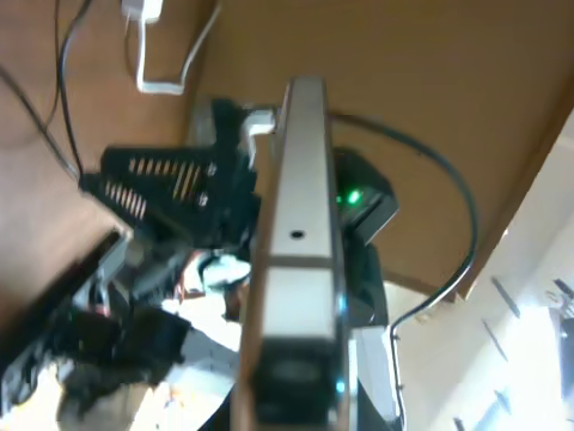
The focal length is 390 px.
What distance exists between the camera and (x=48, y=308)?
0.468m

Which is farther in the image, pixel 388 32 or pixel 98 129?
pixel 388 32

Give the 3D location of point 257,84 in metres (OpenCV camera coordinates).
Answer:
(-0.061, -0.278, 0.830)

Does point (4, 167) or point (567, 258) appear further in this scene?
point (567, 258)

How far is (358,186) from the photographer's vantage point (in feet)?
0.986

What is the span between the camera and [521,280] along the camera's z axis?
8.469ft

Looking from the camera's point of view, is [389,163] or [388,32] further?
[389,163]

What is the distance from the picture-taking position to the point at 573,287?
2136 mm

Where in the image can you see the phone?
(297, 205)

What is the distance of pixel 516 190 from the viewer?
84.0 centimetres

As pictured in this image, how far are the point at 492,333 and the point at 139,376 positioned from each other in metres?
2.999

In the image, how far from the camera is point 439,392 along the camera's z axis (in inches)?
123.19

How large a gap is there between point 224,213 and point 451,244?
79.8 centimetres

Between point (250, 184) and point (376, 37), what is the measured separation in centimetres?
61.4

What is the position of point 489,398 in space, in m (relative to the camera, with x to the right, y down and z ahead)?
(1.463, 1.317, 2.705)

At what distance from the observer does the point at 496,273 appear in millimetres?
2603

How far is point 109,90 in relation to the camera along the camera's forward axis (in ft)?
1.529

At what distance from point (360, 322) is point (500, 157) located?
641 mm
